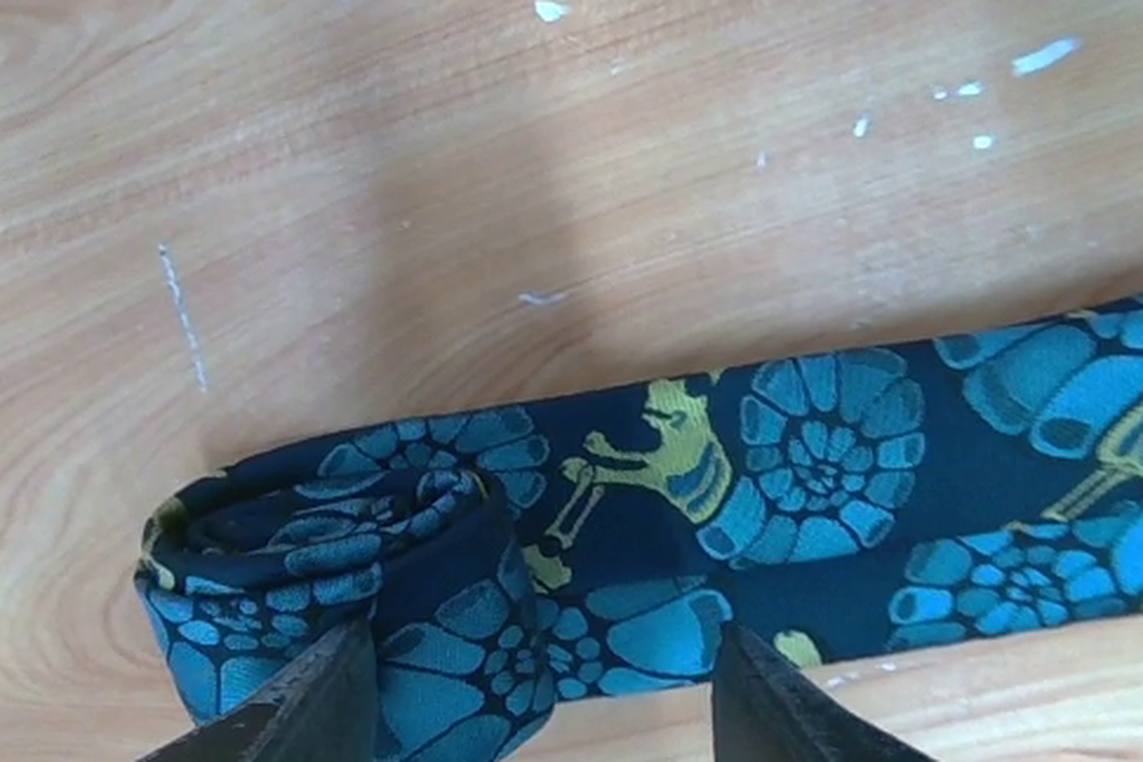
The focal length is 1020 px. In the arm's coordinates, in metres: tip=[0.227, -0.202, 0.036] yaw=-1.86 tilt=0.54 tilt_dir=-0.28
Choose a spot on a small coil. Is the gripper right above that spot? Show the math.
Small coil: at (316, 556)
Spot straight below the gripper: (545, 631)
Offset right in the picture: about -0.032 m
Offset up in the picture: about 0.016 m
Picture right, in the arm's axes = (cos(yaw), sin(yaw)) = (cos(-1.86), sin(-1.86)) = (-0.285, -0.958)
Picture up, in the arm's axes = (-sin(yaw), cos(yaw)) = (0.958, -0.285)
Move = offset right * picture right + offset up * picture up = -0.032 * (-0.285, -0.958) + 0.016 * (0.958, -0.285) = (0.024, 0.026) m
Goal = tip + move = (0.227, -0.202) + (0.024, 0.026) = (0.251, -0.176) m
Length of the move = sqrt(0.024^2 + 0.026^2) = 0.035 m
Lined up (within 0.02 m)? 0.035 >= 0.02, so no
